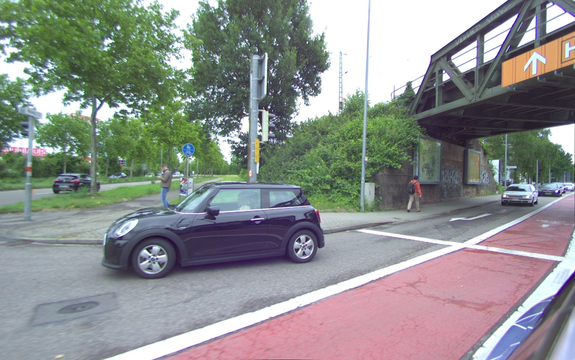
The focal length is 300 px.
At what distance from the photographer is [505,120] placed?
2094 cm

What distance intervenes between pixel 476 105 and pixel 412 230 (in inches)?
491

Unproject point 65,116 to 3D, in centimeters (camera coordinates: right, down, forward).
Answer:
(-3356, -883, 4567)

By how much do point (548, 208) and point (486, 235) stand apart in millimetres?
12788

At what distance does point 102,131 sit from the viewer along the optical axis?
5888 cm

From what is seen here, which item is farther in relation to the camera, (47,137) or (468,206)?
(47,137)

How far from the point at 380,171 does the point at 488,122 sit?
37.9 ft

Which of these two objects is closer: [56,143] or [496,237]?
[496,237]

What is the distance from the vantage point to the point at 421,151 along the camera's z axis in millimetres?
17015

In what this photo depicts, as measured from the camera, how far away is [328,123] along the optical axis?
69.5 feet

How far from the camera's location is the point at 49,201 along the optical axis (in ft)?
43.1

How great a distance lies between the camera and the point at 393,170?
50.9ft

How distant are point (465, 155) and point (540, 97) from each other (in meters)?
9.83

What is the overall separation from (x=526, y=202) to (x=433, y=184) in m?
6.39

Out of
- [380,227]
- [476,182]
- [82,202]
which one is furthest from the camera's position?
[476,182]

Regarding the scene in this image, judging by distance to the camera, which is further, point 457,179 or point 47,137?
point 47,137

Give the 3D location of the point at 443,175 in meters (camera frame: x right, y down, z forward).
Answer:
(10.49, -0.09, 19.57)

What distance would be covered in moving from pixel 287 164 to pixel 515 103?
11.8 meters

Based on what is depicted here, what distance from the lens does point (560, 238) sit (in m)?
7.82

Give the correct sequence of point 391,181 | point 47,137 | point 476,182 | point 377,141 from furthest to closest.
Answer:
point 47,137
point 476,182
point 377,141
point 391,181

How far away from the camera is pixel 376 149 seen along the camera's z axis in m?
15.3

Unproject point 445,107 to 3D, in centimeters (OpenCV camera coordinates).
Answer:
(892, -367, 1638)

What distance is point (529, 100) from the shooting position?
14.5 meters
